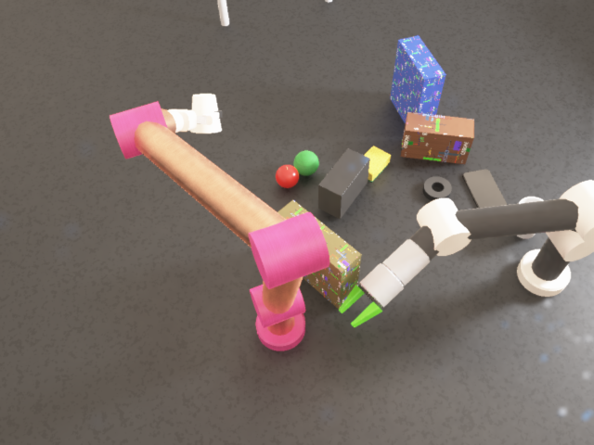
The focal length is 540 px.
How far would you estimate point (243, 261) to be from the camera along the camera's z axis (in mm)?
1308

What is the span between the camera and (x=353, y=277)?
1.159m

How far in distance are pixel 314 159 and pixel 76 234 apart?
63.7 cm

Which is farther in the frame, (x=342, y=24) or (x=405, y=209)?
(x=342, y=24)

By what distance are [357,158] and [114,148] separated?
0.699 meters

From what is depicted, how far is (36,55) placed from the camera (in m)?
1.794

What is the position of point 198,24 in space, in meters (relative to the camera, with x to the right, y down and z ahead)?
(-0.341, -0.684, 1.861)

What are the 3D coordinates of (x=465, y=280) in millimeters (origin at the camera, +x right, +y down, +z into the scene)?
(393, 135, 1258)

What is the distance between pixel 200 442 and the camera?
1.071 meters

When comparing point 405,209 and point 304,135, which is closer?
point 405,209

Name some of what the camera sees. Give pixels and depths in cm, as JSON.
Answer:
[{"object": "ball", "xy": [306, 163], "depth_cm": 140.4}, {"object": "sponge", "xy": [377, 162], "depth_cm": 142.9}, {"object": "box", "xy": [437, 137], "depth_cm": 139.9}]

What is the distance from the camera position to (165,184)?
145.6cm

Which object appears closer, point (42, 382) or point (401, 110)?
point (42, 382)

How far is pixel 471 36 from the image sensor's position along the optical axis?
1.773 m

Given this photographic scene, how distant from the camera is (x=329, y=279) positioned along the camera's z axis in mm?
1155

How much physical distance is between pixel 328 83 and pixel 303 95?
3.58 inches

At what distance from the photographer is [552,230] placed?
106.1cm

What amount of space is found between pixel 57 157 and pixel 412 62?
101.4 cm
